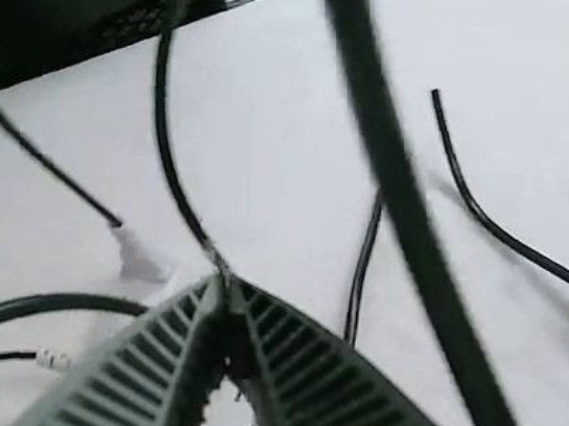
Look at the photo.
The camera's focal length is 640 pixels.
Q1. Give me the depth of point (270, 271). (in cm) Return JSON.
A1. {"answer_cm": 26.1}

Q2. the depth at the loose white plug near (143, 253)? (in cm) Return JSON.
A2. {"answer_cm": 25.8}

Q3. Tell me how far into the scene point (216, 33) sits, measured from the camera. (in cm) Return JSON.
A3. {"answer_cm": 34.7}

Q4. If you measured from the camera, how much farther would point (284, 69) be than point (43, 332)? (in cm) Return JSON.
A4. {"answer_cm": 6.3}

Q5. Length of the straight line joining the loose white plug near (143, 253) and point (225, 106)? (in cm) Return JSON.
A5. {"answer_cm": 9.3}

